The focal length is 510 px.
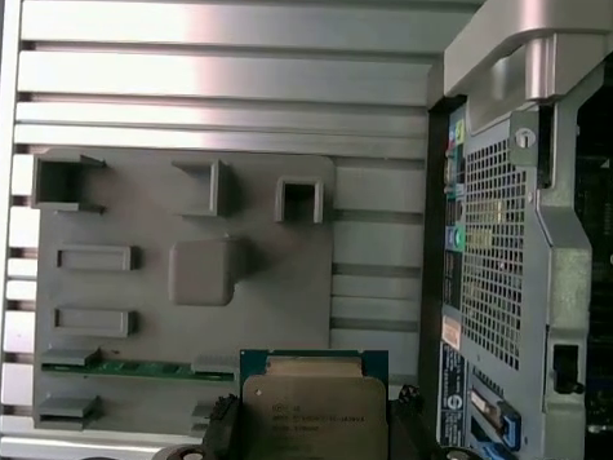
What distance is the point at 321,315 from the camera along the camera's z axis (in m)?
0.376

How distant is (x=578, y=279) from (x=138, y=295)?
285 mm

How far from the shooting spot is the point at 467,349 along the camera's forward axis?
1.006 feet

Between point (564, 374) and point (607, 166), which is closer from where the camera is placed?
point (564, 374)

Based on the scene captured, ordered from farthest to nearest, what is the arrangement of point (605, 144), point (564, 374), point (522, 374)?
point (605, 144) > point (522, 374) > point (564, 374)

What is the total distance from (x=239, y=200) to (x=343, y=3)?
16.7cm

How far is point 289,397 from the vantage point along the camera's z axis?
0.505 ft

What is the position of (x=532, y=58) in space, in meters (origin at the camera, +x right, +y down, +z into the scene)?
(0.097, -0.073, 0.221)

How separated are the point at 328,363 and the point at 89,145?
0.296 metres

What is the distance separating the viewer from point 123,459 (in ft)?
1.231

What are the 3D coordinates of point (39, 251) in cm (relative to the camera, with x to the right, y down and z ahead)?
(-19.9, 1.6, 37.1)

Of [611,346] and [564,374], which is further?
[611,346]

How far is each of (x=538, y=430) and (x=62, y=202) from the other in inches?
12.87

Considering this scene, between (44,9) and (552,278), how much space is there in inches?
15.42

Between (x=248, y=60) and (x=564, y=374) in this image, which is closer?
(x=564, y=374)

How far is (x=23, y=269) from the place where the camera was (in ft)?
1.242

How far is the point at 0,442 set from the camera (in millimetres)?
380

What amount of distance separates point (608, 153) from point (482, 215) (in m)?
0.137

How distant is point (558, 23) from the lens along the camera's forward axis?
210mm

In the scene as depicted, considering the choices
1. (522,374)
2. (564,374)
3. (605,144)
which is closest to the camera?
(564,374)

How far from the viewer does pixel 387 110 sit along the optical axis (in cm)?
37.9

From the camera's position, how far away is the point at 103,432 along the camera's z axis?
0.378 metres

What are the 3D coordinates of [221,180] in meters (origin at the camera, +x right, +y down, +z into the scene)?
(-0.058, -0.034, 0.344)
